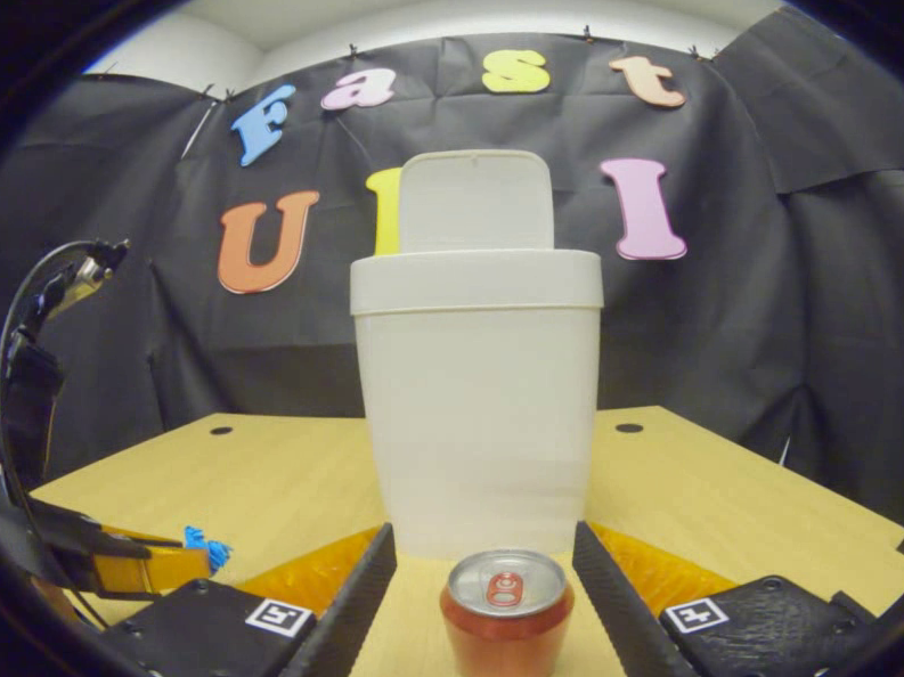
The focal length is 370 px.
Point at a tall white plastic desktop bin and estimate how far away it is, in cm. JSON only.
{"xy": [474, 307], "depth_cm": 24.8}
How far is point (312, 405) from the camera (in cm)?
80.0
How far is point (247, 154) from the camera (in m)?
0.709
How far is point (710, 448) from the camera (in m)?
0.513
